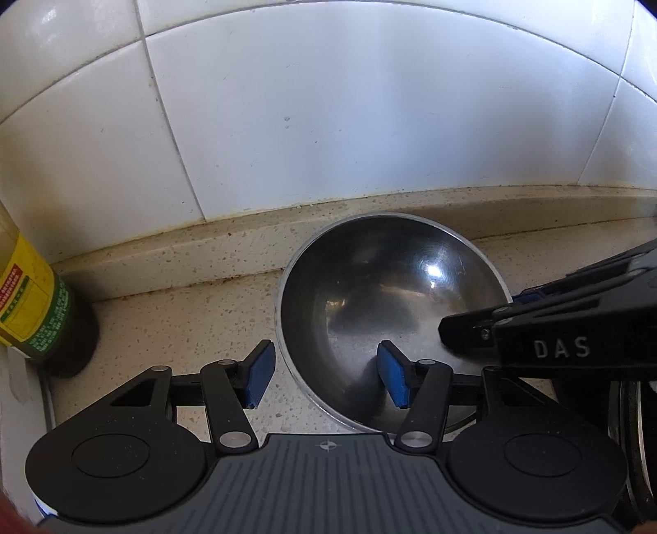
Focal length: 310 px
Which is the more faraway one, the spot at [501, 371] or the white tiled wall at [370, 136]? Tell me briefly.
The white tiled wall at [370, 136] sits farther back.
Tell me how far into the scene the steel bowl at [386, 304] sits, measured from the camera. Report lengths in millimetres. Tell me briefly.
The camera is 163 millimetres from the steel bowl at [386, 304].
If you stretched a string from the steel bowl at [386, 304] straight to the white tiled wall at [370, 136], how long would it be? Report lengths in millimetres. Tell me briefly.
Just about 96 millimetres.
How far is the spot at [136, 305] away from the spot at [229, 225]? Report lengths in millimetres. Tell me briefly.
Close to 101 millimetres.
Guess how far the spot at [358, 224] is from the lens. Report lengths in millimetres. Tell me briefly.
Close to 154 millimetres.
